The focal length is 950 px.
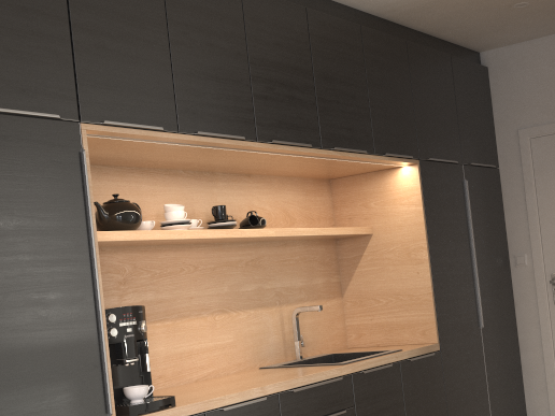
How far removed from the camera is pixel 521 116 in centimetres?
640

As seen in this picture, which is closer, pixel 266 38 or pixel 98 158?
pixel 98 158

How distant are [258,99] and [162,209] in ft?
2.35

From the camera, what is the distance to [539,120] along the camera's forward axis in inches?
249

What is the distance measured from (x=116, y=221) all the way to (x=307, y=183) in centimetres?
184

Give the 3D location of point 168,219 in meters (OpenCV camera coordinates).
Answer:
(-0.49, 0.05, 4.28)

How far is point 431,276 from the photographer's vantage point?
17.8ft

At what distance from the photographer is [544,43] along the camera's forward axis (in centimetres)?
632

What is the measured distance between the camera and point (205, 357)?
4.62 m

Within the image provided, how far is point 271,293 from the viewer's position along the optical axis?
5.14 m

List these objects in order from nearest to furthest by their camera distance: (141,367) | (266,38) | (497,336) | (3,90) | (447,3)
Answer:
(3,90), (141,367), (266,38), (447,3), (497,336)

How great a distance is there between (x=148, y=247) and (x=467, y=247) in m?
2.30

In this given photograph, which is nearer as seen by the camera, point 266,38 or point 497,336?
point 266,38

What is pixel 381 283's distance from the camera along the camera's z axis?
18.3 feet

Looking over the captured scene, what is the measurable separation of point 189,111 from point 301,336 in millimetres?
1787

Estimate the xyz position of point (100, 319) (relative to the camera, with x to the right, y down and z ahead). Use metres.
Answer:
(-0.61, 0.39, 3.26)

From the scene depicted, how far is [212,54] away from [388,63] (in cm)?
159

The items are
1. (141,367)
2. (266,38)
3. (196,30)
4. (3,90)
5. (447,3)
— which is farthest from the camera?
(447,3)

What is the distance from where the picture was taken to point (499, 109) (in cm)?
648

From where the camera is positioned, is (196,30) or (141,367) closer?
(141,367)

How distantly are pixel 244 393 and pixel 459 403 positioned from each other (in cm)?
206

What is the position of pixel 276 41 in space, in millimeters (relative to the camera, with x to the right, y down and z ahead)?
(-3, -759, 4423)

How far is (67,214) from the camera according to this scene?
321 centimetres
